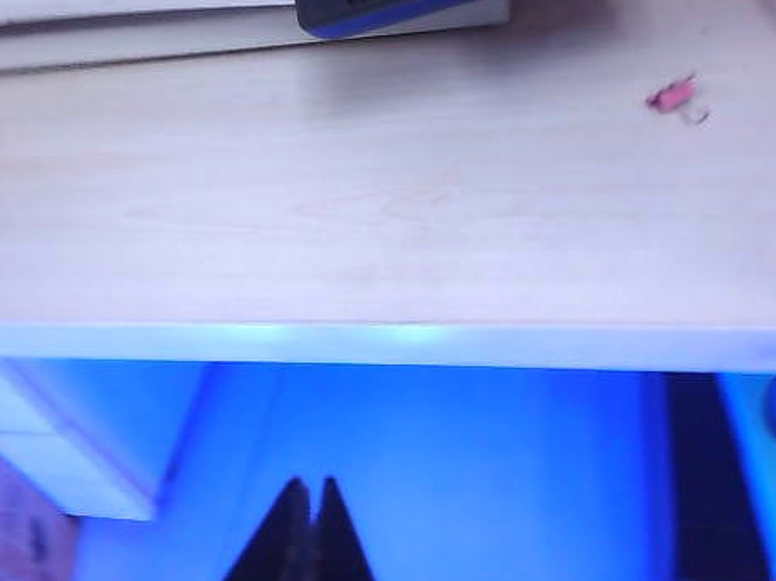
Q: Is the small pink scrap @ (674,99) positioned to the left or right of the gripper in this frame?
A: The answer is right.
Q: Give me the range from the camera to the small pink scrap @ (674,99).
A: The depth is 30.2 cm.
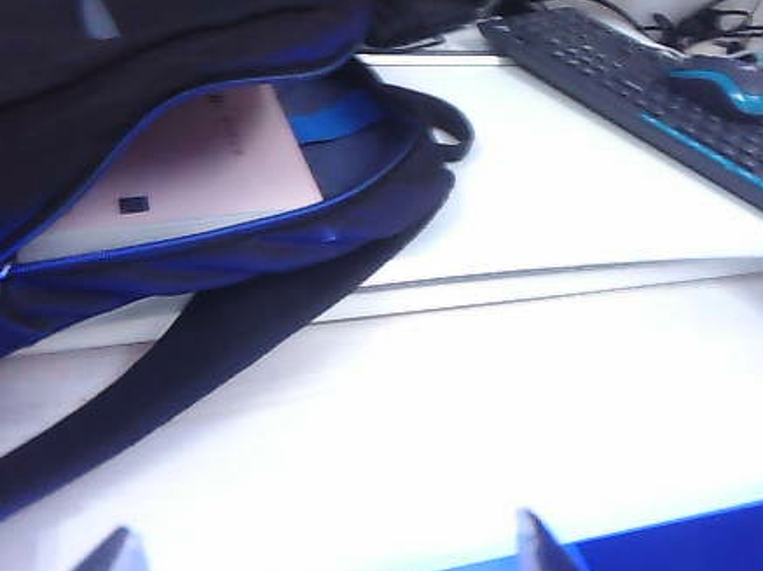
Q: Is the backpack @ (44,114) positioned to the left or right of the gripper in this frame?
A: The answer is left.
Q: Give me the range from the camera to the book @ (199,166).
A: The depth is 47.3 cm.
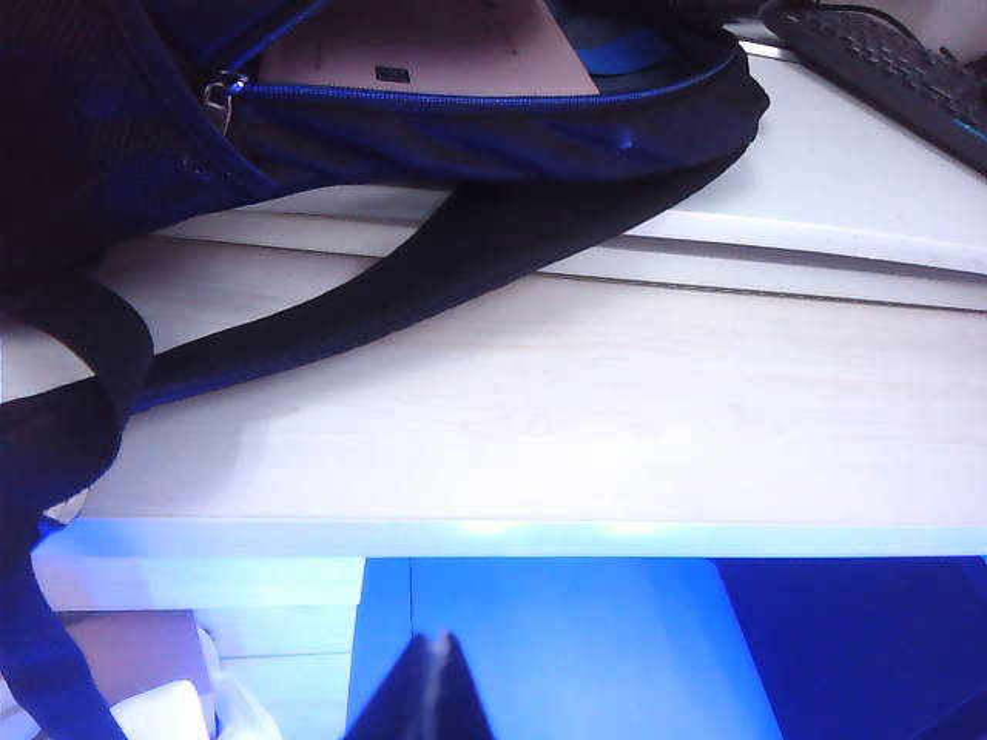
Q: Is the black strap @ (384,293) positioned to the left or right of the gripper in this frame?
A: The answer is left.
Q: Give me the range from the camera to the backpack @ (511,133).
A: The depth is 28.2 cm.
